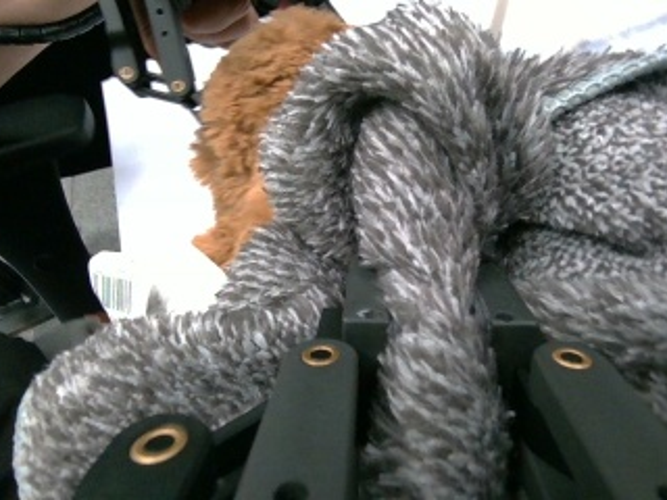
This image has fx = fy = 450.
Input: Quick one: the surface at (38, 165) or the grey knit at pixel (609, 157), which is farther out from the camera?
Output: The surface at (38, 165) is farther.
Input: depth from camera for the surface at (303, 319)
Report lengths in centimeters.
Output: The surface at (303, 319) sits about 9.3 cm away.
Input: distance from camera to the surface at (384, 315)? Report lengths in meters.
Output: Looks like 0.078 m.
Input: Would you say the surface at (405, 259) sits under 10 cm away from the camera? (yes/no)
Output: yes
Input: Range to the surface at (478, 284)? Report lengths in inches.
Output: Close to 3.4 in.
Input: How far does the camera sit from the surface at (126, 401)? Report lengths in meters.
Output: Roughly 0.087 m.
